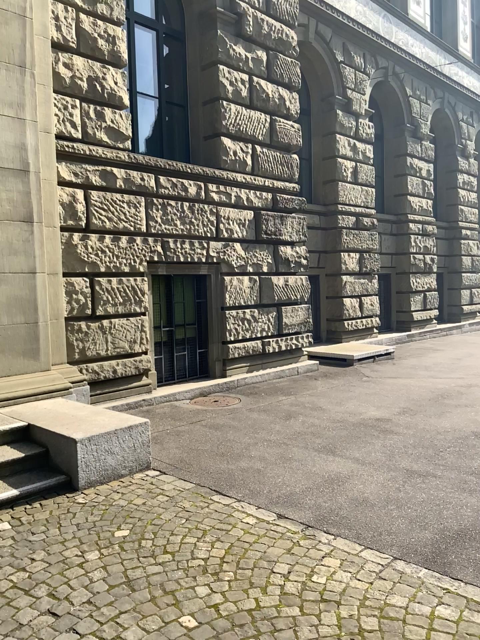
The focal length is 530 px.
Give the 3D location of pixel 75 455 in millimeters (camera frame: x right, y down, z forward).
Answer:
(-1235, 1070, 4023)

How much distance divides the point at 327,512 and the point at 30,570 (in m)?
1.82

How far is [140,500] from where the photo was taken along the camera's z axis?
12.4ft

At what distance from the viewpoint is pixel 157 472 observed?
438cm

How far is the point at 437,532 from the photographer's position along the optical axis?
323 centimetres

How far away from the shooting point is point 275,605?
8.27 ft

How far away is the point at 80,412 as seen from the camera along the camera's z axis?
464cm

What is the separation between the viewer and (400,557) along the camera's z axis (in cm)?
295

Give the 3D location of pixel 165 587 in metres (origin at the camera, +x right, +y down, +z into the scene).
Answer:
(-0.37, 1.38, 2.68)

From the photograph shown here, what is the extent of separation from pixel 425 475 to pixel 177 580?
7.27ft

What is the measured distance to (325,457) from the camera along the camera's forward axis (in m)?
4.50

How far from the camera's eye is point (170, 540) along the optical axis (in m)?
3.16

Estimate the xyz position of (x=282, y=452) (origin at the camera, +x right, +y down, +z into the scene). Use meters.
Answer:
(0.38, 1.21, 4.62)

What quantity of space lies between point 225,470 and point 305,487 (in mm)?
698

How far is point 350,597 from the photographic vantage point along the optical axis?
259 cm
